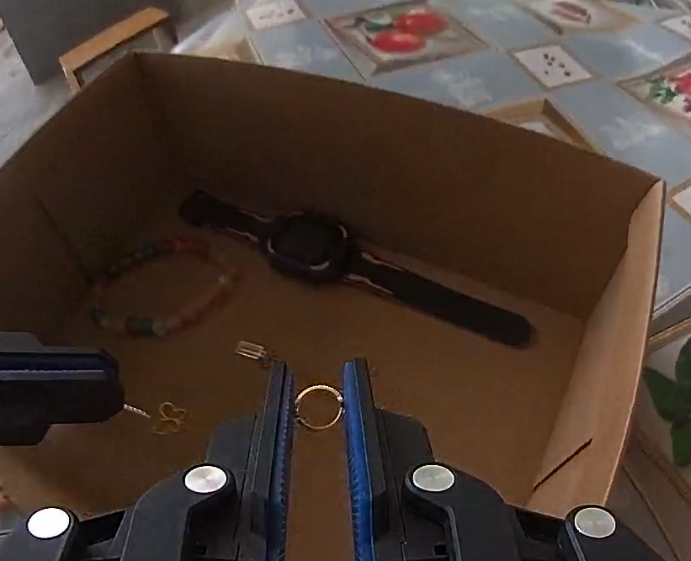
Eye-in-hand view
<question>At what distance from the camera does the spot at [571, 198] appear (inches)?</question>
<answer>8.3</answer>
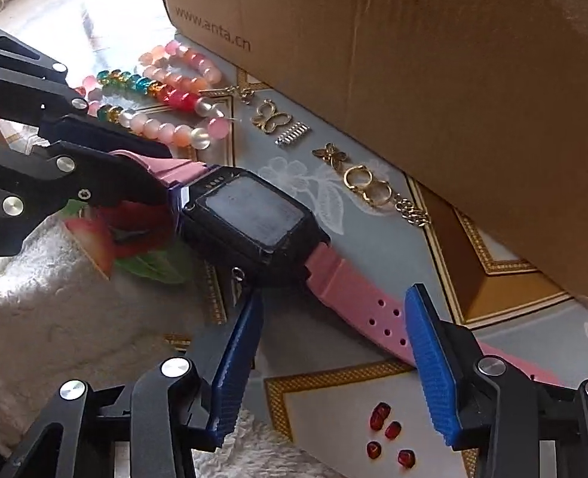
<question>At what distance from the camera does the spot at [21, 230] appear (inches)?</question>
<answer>4.1</answer>
